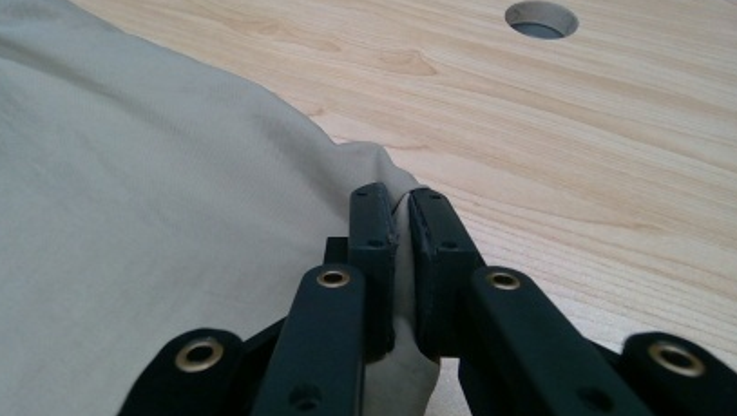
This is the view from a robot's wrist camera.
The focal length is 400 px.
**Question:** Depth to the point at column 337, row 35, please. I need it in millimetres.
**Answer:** 273 mm

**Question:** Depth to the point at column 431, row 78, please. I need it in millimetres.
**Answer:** 244 mm

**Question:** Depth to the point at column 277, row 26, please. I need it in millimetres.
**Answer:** 282 mm

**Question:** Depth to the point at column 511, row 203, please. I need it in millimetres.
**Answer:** 190 mm

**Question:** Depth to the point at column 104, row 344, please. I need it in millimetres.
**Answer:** 112 mm

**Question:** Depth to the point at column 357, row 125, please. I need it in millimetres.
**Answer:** 222 mm

